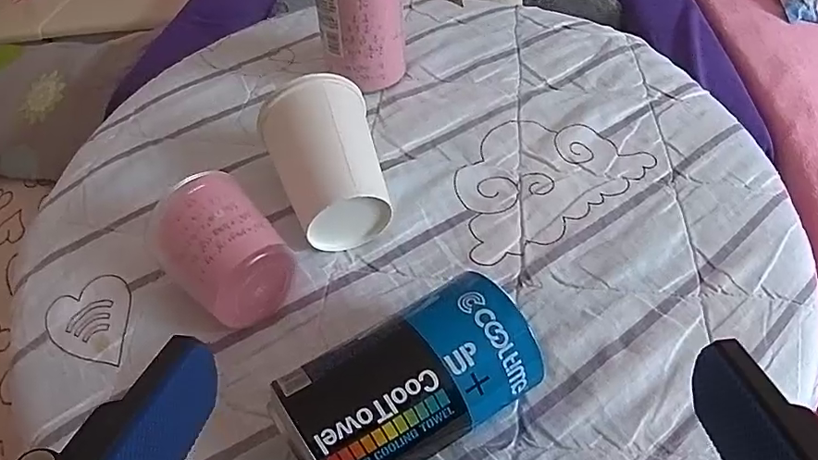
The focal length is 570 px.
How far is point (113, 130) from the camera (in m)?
0.424
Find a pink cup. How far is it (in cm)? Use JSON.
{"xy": [217, 248], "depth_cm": 27.2}
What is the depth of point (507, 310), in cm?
24.2
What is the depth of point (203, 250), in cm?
27.3
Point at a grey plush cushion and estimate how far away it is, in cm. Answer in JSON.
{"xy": [32, 102], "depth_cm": 95.6}
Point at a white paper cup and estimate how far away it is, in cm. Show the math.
Location: (315, 122)
Endpoints: (296, 79), (366, 240)
Span in pixels = sqrt((366 - 296)^2 + (240 - 79)^2) = 176 px
True span: about 10.9 cm
Distance = focal length * true span / span in pixels = 570 * 10.9 / 176 = 35.3 cm
